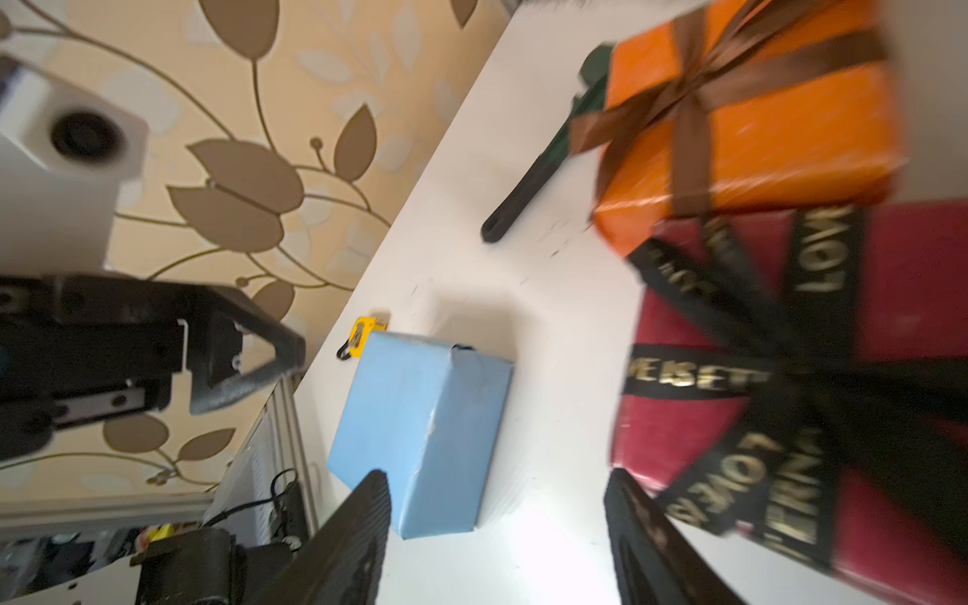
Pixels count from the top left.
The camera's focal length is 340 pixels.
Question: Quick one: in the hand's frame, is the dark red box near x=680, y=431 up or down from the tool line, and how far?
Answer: 3.0cm down

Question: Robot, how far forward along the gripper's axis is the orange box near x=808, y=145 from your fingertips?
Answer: 10.5cm

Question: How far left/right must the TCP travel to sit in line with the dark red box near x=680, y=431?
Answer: 8.3cm to the right

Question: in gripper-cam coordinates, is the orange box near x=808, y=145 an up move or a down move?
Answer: up

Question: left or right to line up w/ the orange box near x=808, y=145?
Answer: right

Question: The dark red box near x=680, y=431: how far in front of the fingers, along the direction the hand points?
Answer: 4.8cm

